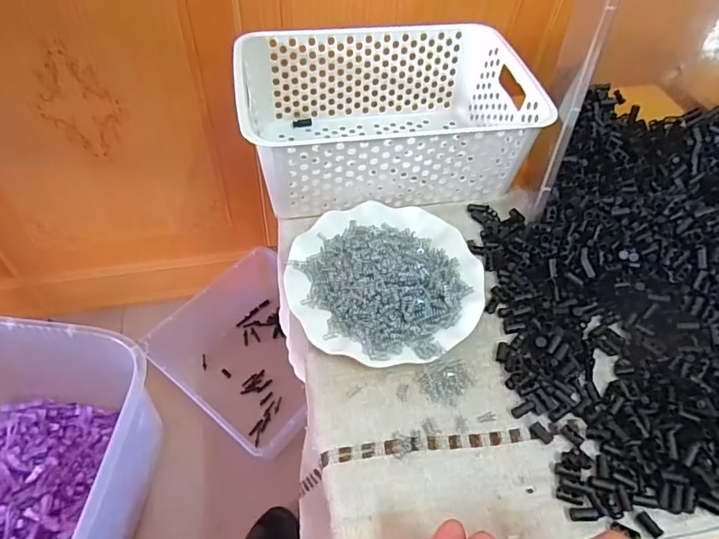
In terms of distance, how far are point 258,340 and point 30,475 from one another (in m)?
0.419

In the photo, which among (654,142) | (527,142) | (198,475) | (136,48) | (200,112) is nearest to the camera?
(527,142)

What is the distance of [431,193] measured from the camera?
0.533 m

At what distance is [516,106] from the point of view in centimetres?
53.7

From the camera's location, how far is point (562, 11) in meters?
0.693

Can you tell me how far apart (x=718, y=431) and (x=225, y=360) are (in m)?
0.788

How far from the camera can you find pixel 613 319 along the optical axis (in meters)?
0.461

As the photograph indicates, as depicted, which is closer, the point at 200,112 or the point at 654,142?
the point at 654,142

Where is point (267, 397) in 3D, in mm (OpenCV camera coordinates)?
(-173, 241, 914)

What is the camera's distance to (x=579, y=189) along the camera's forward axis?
486 millimetres

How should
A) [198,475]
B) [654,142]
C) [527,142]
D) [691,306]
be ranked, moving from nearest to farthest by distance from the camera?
1. [691,306]
2. [527,142]
3. [654,142]
4. [198,475]

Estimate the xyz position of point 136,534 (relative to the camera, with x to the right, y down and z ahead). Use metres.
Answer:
(-0.346, 0.413, 0.755)

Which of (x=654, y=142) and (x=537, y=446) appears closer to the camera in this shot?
(x=537, y=446)

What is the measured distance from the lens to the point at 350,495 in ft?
1.180

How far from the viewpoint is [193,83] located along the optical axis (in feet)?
2.190

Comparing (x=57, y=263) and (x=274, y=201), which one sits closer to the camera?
(x=274, y=201)

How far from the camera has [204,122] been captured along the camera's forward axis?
712 millimetres

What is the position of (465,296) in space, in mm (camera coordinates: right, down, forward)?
(99, 26, 452)

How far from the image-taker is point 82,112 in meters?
0.670

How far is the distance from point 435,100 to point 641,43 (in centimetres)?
38.2

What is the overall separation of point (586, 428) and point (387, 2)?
0.564 meters

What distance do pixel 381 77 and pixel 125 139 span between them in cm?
38.4

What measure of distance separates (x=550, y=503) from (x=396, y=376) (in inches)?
5.87
